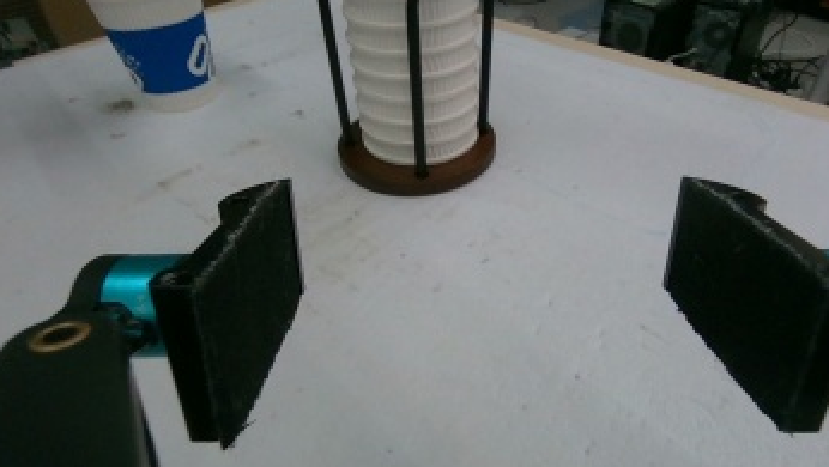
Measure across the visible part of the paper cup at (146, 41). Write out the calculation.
True span: about 6.4 cm
Edge pixels: (115, 48), (204, 31)
Span in the image = sqrt((204 - 115)^2 + (48 - 31)^2) = 91 px
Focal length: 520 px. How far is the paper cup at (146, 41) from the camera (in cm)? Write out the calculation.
Depth = focal length * true span / span in the image = 520 * 6.4 / 91 = 36.6 cm
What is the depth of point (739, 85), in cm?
42.3
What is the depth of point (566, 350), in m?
0.230
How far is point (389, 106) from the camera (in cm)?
30.3
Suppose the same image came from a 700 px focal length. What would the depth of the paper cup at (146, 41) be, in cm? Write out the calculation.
Depth = focal length * true span / span in the image = 700 * 6.4 / 91 = 49.2 cm
